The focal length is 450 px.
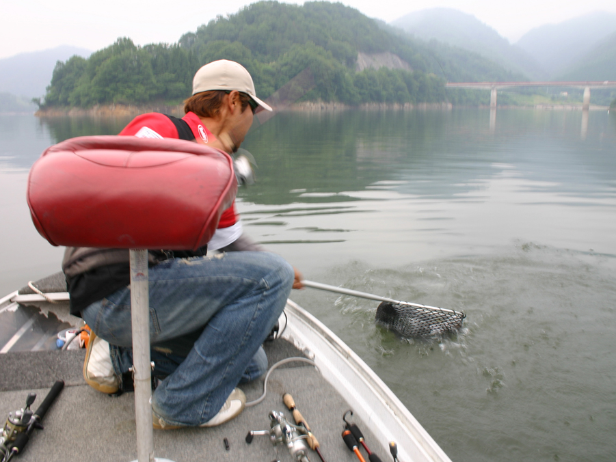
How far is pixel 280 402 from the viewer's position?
2603mm

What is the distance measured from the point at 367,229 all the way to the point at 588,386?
4.99m

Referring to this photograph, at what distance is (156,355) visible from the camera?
8.01ft

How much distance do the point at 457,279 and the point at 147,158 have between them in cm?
561

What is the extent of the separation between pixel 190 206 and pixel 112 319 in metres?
0.96

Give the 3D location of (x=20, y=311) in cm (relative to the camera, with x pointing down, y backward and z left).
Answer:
(71, -393, 255)

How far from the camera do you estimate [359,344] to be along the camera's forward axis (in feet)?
15.4

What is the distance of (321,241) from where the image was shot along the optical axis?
25.9 ft

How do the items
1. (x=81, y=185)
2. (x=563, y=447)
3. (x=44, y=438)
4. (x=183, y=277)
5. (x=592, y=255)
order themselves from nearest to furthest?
(x=81, y=185) → (x=183, y=277) → (x=44, y=438) → (x=563, y=447) → (x=592, y=255)

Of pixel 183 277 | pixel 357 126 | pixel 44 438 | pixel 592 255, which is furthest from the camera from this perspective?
pixel 357 126

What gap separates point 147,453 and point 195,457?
614 millimetres

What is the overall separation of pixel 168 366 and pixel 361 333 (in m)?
2.81

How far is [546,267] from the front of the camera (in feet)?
21.4

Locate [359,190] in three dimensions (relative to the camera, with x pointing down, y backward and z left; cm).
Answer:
(-112, -1234, -141)

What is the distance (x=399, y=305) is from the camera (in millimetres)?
4518

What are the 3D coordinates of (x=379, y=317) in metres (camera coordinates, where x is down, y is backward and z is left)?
(0.95, -4.92, -0.78)

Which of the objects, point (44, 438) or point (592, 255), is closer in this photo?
point (44, 438)

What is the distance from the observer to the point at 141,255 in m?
1.39

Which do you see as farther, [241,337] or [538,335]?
[538,335]

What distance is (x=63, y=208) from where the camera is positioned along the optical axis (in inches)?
46.7

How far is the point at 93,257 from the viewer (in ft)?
5.79

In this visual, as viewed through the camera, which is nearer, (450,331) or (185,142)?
(185,142)

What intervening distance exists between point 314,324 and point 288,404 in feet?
2.90
